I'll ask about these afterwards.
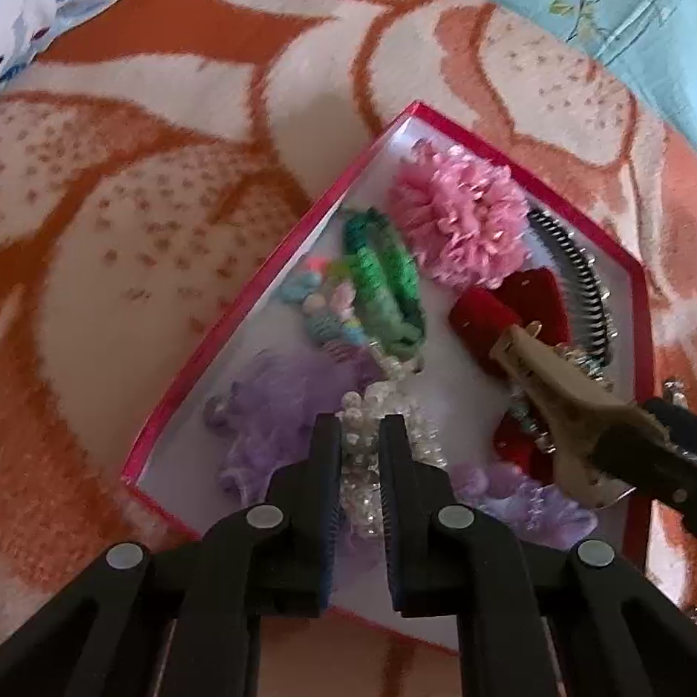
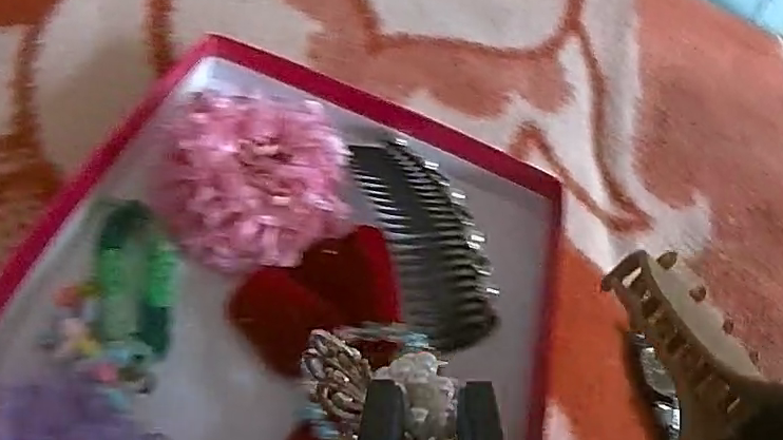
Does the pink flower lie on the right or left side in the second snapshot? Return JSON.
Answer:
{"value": "left"}
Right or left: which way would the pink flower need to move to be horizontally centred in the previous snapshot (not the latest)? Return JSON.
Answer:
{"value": "left"}
